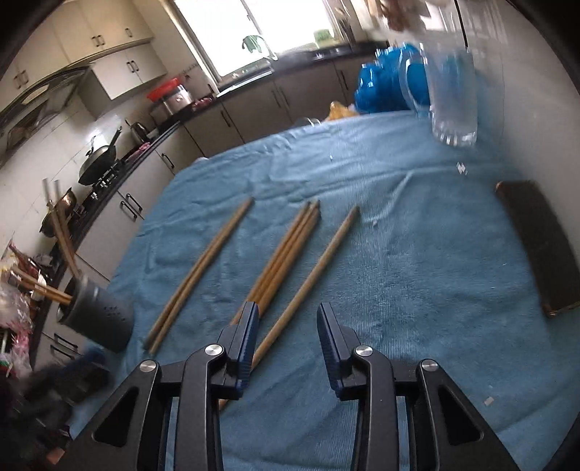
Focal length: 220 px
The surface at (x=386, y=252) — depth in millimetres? 179
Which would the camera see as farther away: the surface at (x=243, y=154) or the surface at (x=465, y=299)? surface at (x=243, y=154)
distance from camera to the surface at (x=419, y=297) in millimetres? 144
